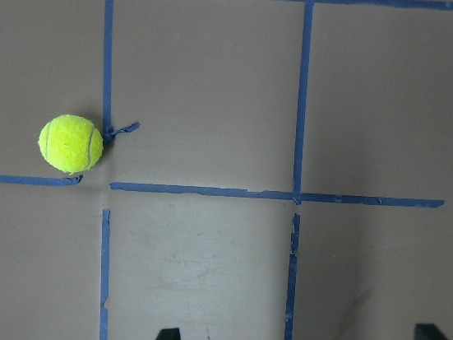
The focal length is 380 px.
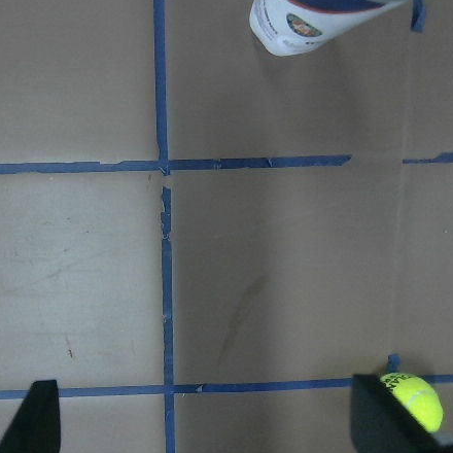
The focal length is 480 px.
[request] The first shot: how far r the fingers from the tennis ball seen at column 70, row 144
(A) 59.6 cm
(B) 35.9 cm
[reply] (B)
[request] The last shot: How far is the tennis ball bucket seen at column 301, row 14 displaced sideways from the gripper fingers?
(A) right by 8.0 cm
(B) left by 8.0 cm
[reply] (A)
